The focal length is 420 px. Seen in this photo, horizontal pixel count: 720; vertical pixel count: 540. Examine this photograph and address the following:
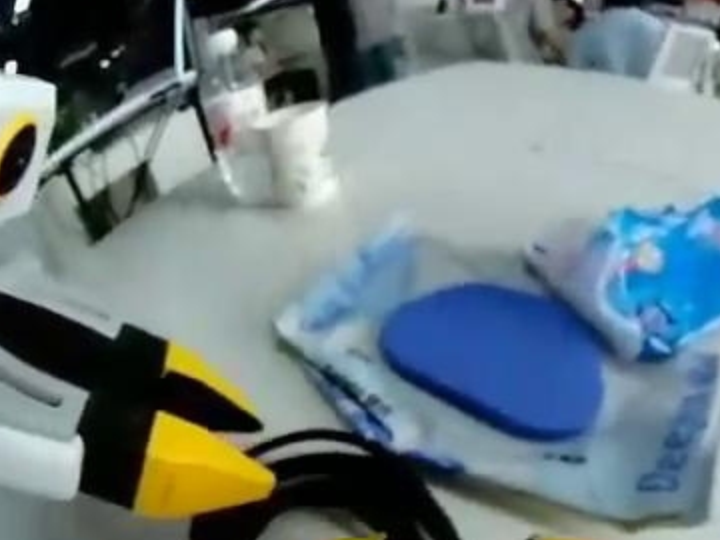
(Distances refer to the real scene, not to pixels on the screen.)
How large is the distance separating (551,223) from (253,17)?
17.048 ft

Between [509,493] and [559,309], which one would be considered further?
[559,309]

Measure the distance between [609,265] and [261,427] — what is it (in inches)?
6.43

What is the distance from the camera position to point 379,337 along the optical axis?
8.19 inches

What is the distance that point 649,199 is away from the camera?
0.922 ft

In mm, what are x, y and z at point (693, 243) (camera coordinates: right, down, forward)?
(189, -25, 191)

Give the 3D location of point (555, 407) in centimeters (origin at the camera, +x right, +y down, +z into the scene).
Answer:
(7.5, 5.2, 14.5)

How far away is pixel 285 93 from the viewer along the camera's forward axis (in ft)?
13.463

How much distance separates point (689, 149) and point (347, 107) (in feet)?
1.814

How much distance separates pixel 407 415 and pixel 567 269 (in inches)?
4.12

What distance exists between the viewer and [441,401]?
0.169 m

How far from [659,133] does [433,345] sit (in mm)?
449

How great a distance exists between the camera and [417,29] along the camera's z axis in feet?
8.154

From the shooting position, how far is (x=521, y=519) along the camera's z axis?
121 millimetres

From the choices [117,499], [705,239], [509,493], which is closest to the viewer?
[117,499]

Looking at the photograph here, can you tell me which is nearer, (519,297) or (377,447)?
(377,447)

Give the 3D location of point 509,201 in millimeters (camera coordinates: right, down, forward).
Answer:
(111, -56, 309)

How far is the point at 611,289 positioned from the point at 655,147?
334 millimetres

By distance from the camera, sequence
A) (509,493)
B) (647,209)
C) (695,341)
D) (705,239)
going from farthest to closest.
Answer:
(647,209), (705,239), (695,341), (509,493)

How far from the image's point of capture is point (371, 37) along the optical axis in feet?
9.397

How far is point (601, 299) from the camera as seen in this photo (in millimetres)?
167

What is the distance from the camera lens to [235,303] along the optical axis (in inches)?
11.00

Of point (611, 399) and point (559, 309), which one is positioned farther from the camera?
point (559, 309)
